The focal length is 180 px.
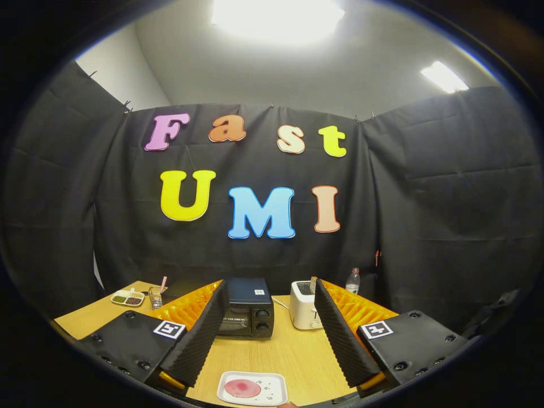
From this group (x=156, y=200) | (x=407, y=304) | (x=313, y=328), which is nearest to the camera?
(x=313, y=328)

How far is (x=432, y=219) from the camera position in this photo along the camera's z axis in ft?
1.99

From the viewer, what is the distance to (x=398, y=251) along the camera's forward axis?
74.9 centimetres

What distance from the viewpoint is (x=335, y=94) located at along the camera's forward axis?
1.37 m

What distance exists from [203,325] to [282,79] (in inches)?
75.39

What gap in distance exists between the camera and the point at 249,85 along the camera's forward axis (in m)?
1.38

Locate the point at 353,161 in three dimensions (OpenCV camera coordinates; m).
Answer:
(0.521, -0.316, 1.056)

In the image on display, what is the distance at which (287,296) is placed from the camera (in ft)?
2.70

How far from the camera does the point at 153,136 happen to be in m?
0.89

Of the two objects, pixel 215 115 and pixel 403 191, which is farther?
pixel 215 115

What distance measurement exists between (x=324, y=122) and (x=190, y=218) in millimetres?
1082

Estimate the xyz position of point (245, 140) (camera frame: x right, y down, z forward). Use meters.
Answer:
(-0.156, -0.421, 0.986)

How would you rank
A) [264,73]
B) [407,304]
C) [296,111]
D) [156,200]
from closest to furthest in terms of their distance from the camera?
[407,304], [156,200], [296,111], [264,73]

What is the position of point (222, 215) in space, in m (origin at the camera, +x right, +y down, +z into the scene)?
(-0.253, 0.064, 0.908)

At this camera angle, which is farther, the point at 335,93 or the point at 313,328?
the point at 335,93

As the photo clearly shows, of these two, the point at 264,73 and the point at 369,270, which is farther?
the point at 264,73

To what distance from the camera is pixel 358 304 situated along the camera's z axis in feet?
0.30

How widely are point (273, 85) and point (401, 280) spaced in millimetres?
1980

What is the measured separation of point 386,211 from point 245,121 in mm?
1020

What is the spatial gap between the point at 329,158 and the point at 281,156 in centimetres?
30.5

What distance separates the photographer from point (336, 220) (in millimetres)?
1002

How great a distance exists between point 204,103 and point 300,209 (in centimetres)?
100.1

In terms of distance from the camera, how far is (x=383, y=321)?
0.06m
